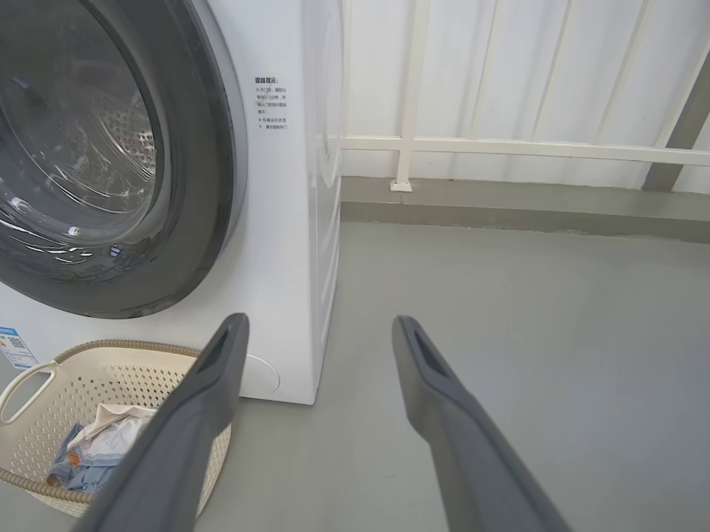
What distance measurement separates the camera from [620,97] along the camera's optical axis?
109.5 cm

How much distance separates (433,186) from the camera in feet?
4.164

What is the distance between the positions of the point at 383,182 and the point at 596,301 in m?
0.684

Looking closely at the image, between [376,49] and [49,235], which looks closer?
[49,235]

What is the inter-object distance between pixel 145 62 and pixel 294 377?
42.4 cm

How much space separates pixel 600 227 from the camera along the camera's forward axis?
3.765ft

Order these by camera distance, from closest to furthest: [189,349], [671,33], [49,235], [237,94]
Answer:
[237,94]
[49,235]
[189,349]
[671,33]

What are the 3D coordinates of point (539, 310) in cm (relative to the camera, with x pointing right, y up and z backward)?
(39.7, -9.8, -84.0)

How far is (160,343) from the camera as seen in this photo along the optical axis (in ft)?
1.664

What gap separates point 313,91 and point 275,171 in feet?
0.280

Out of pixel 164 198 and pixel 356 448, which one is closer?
pixel 164 198

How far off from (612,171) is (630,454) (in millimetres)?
1016

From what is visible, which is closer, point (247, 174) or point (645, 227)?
point (247, 174)

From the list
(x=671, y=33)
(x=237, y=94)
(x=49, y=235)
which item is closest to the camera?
(x=237, y=94)

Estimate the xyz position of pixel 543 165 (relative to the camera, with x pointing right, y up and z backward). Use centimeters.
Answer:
(61.7, 33.0, -127.7)

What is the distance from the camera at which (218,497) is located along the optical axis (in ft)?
1.500

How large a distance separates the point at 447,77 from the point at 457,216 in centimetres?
40.8

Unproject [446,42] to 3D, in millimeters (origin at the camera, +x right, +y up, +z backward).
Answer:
(253, 624, -1041)

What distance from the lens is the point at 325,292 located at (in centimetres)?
60.1

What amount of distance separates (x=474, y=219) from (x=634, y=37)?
612 millimetres

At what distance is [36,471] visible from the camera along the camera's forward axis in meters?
0.422

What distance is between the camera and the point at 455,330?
2.526 feet

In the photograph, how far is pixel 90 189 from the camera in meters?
0.433
